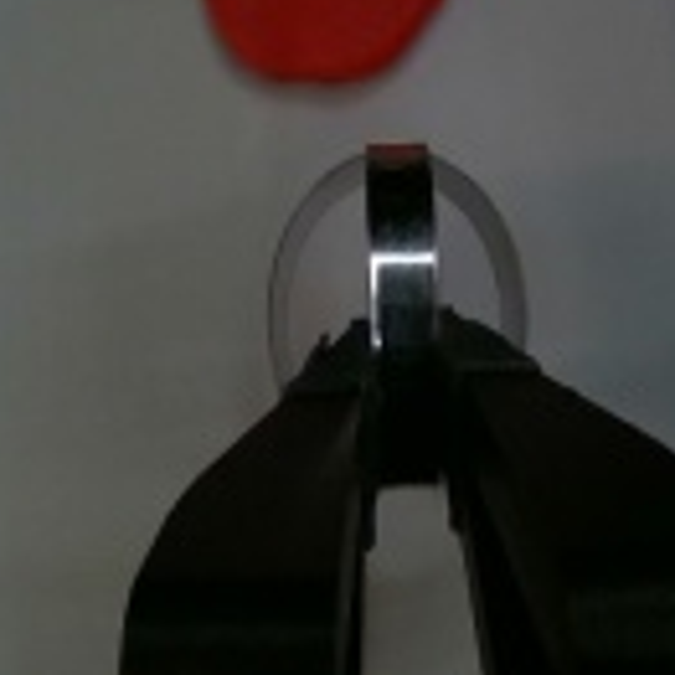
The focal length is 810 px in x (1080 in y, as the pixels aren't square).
(1) distance from point [110, 383] to point [12, 131] in millimetres? Answer in a sentence.
Solution: The segment joining point [110, 383] and point [12, 131] has a length of 73mm.
(2) Find the distance between point [12, 131] and the camera. (Unit: millimetres) Answer in a sentence.
Solution: The distance between the lens and point [12, 131] is 267mm.
(3) Estimate how far from the lens point [533, 95] is. (Unit: millimetres) Answer in a sentence.
Solution: Relative to the camera, point [533, 95] sits at a depth of 242mm.
(4) Give the 3D distance separating point [533, 95] and point [224, 610]. (Unit: millimetres) Answer in a sentence.
Solution: The estimated distance from point [224, 610] to point [533, 95] is 197mm.
(5) Please identify which of point [224, 610] and point [110, 383] is nearest the camera. Answer in a sentence.
Solution: Between point [224, 610] and point [110, 383], the one that comes first in depth is point [224, 610].
